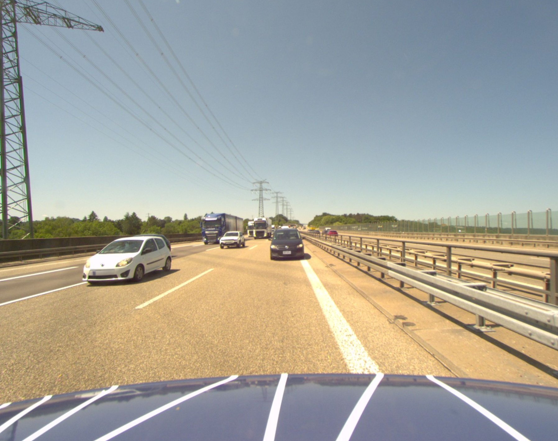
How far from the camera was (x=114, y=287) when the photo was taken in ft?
30.4

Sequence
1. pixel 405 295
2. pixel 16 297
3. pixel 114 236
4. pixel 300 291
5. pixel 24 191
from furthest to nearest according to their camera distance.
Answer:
pixel 24 191 > pixel 114 236 > pixel 16 297 > pixel 300 291 > pixel 405 295

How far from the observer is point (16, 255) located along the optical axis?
16388mm

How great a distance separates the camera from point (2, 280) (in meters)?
11.6

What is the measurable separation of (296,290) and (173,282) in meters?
4.60

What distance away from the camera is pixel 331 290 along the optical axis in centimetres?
754

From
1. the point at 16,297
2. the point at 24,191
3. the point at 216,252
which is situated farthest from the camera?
the point at 24,191

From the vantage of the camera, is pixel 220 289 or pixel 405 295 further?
pixel 220 289

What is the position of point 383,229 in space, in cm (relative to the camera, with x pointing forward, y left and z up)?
(7129, -2656, -232)

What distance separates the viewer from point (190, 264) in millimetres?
14879

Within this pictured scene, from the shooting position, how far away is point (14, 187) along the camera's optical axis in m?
40.5

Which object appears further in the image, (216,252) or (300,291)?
(216,252)

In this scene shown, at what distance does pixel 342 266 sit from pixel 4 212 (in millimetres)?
47275

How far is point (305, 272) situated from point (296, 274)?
0.62m

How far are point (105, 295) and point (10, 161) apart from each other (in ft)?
153

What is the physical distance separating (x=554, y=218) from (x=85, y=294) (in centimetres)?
3484

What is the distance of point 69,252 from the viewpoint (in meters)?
21.7

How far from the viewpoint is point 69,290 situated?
8.82m

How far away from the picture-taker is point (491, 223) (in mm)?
33209

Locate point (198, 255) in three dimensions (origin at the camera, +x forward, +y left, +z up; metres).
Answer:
(19.45, 5.48, -2.46)

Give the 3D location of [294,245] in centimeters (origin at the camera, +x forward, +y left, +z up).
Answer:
(1431, -80, -126)

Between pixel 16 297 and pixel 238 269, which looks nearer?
pixel 16 297

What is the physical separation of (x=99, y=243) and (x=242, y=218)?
92.3 feet
